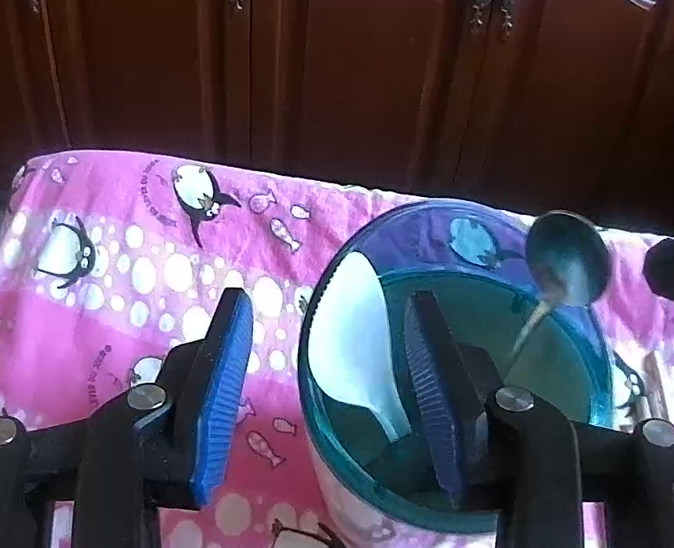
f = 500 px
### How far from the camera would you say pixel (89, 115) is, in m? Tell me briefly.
The distance between the lens and pixel (89, 115) is 0.886 metres.

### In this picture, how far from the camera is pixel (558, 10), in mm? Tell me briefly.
The camera sees pixel (558, 10) at a depth of 703 millimetres.

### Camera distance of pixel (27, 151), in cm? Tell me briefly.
Along the camera's viewing axis, pixel (27, 151) is 95.0 centimetres out.

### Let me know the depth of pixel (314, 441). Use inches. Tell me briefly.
The distance from the camera to pixel (314, 441) is 6.1 inches.

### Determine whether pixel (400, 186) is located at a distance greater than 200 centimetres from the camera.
No

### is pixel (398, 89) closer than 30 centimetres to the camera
No

